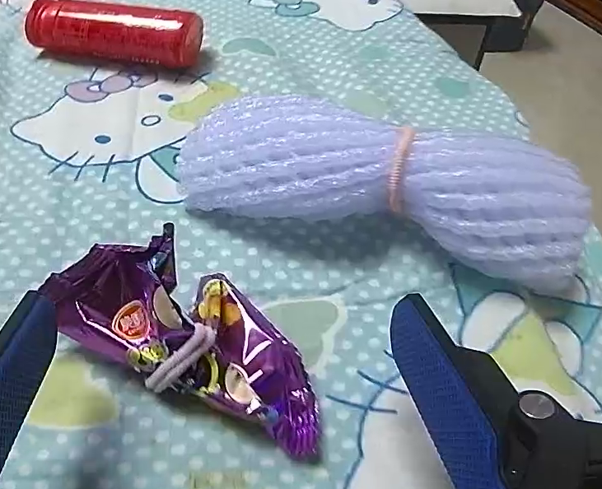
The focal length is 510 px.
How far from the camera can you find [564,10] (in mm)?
1775

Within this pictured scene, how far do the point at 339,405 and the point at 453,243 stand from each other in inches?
2.46

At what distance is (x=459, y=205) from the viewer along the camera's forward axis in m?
0.156

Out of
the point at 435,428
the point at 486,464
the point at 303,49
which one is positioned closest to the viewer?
the point at 486,464

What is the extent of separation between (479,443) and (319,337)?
0.084 metres

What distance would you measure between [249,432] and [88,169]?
0.123 metres

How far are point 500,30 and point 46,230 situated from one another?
151.0 centimetres

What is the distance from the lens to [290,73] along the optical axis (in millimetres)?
240

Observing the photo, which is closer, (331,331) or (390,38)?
(331,331)

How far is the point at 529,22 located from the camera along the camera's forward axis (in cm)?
135.9

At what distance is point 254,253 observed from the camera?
0.175 m

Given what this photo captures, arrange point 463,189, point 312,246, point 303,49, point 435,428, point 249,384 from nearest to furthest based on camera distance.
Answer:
point 435,428 → point 249,384 → point 463,189 → point 312,246 → point 303,49

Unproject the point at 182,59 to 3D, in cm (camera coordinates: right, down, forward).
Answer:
(-5.6, -8.9, 22.8)

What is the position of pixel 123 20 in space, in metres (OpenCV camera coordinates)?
(-0.086, -0.110, 0.221)

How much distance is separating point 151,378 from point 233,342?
0.082ft

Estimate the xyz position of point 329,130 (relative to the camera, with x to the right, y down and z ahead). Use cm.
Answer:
(1.0, -3.7, 16.5)

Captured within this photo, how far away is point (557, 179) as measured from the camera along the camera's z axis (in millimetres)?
157

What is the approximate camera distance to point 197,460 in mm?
124

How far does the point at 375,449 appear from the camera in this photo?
0.135 m

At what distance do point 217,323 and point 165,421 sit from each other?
0.032m

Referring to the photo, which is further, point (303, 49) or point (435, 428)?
point (303, 49)

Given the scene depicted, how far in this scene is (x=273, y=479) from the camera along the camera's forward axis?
12.3 centimetres

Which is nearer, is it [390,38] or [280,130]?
[280,130]
